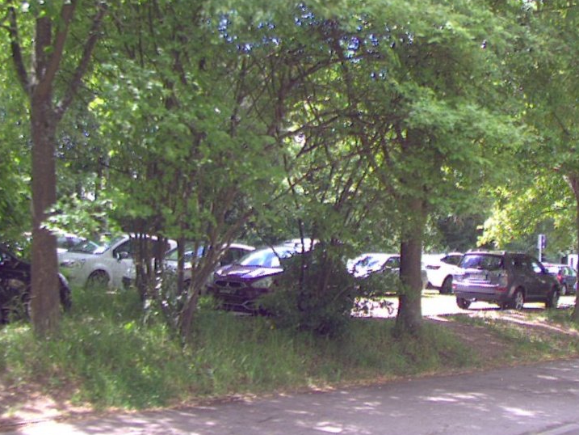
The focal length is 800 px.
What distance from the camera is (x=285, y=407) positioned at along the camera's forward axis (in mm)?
8450

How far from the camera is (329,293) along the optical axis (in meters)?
13.0

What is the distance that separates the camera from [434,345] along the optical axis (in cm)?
1325

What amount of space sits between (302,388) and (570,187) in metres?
18.3

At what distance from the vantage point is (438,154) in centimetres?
927

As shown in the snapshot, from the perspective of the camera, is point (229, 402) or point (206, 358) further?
point (206, 358)

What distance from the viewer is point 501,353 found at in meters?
14.9

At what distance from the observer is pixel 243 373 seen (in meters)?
9.66

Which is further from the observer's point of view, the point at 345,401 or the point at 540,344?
the point at 540,344

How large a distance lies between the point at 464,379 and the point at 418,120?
194 inches

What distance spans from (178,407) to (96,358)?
4.11ft

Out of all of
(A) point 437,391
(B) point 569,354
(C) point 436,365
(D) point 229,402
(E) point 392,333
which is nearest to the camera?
(D) point 229,402

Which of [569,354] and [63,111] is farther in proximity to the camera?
[569,354]

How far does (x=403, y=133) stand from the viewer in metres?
9.43

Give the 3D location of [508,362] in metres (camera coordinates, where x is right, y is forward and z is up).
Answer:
(3.71, 14.05, -2.41)

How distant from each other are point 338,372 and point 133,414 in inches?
153

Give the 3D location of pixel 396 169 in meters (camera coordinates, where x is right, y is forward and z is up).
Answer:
(1.15, 9.05, 0.49)

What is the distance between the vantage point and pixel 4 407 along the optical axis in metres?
7.15

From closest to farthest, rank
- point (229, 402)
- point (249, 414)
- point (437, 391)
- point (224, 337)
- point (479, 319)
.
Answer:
point (249, 414), point (229, 402), point (437, 391), point (224, 337), point (479, 319)

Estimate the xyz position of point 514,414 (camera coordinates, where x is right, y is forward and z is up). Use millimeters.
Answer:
(2465, 9031, -2102)

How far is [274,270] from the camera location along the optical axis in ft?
49.6

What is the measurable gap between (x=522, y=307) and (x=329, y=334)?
1075cm

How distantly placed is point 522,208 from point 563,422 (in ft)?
63.8
